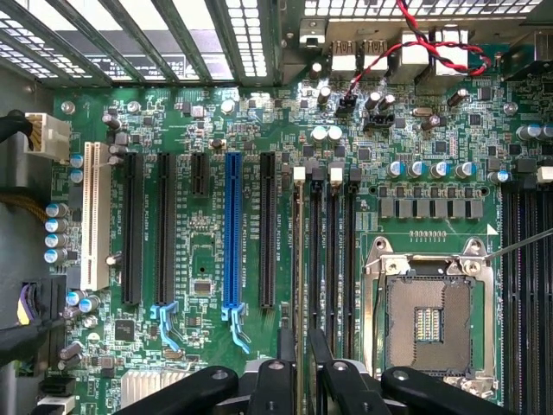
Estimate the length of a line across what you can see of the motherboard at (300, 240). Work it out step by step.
Physical span ≈ 27.2 cm
Edges: (50, 247), (501, 236)
Span in the image = √((501 - 50)² + (247 - 236)²) = 451 px
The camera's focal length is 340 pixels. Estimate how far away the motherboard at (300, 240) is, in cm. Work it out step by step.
Distance from the camera = focal length · physical span / span in the image = 340 · 27.2 / 451 = 20.5 cm
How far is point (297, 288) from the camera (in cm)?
20.4
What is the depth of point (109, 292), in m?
0.209
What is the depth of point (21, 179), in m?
0.197
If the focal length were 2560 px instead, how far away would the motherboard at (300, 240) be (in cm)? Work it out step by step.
Distance from the camera = focal length · physical span / span in the image = 2560 · 27.2 / 451 = 154.4 cm
